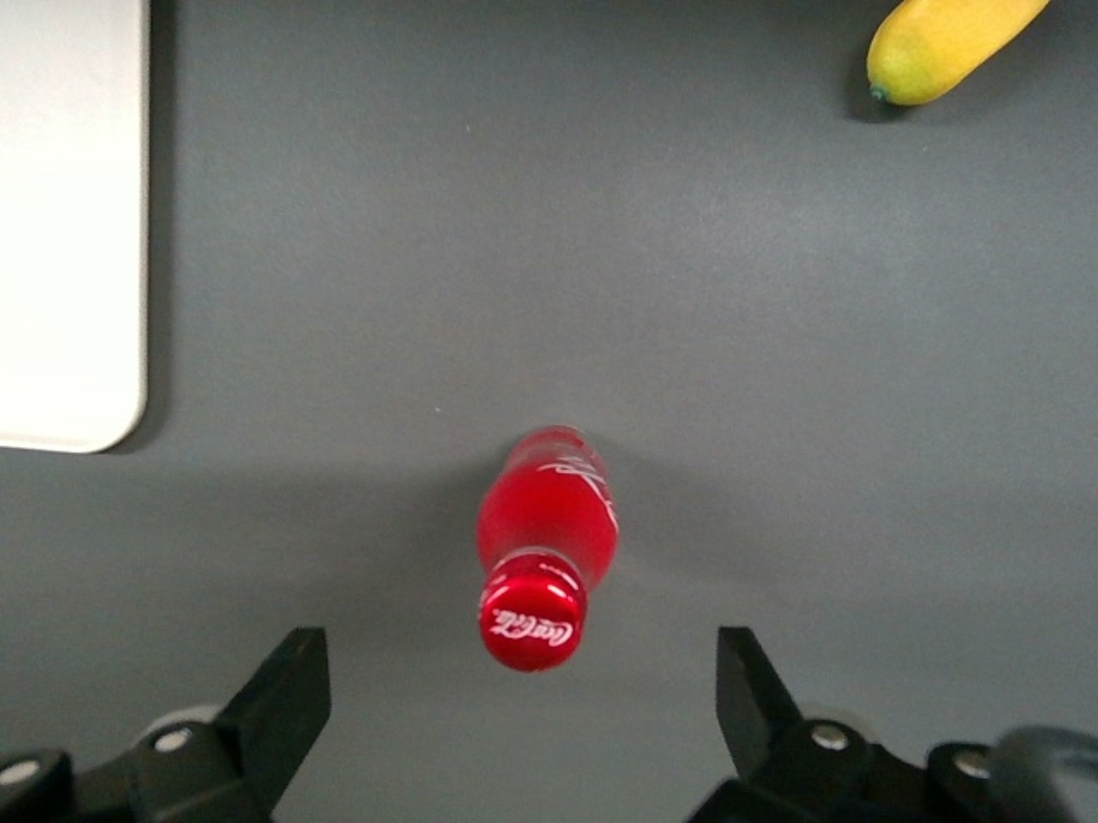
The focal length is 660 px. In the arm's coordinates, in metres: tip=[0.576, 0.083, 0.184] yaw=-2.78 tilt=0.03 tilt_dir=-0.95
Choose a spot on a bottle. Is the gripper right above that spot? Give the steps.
Bottle: at (546, 523)
Spot straight below the gripper: (519, 615)
Offset right in the image ~ 0.007 m
Offset up in the image ~ 0.012 m
Image right, in the arm's axes = (cos(yaw), sin(yaw)) = (cos(-2.78), sin(-2.78)) = (-0.935, -0.354)
Image up, in the arm's axes = (-sin(yaw), cos(yaw)) = (0.354, -0.935)
Move = offset right * image right + offset up * image up = 0.007 * (-0.935, -0.354) + 0.012 * (0.354, -0.935) = (-0.002, -0.014) m
New position = tip + move = (0.576, 0.083) + (-0.002, -0.014) = (0.574, 0.069) m
Distance to move = sqrt((-0.002)**2 + (-0.014)**2) = 0.014 m
Lined up (within 0.02 m)? 0.014 < 0.02, so yes
